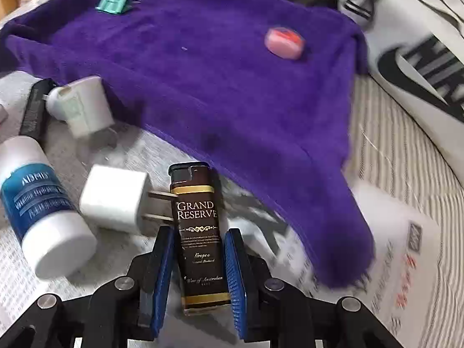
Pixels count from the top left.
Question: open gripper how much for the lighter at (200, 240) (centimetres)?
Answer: 1.9 centimetres

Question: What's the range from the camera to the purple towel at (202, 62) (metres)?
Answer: 0.197 metres

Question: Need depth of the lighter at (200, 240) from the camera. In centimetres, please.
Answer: 11.4 centimetres

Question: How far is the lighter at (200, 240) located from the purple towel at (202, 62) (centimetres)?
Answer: 14.7 centimetres

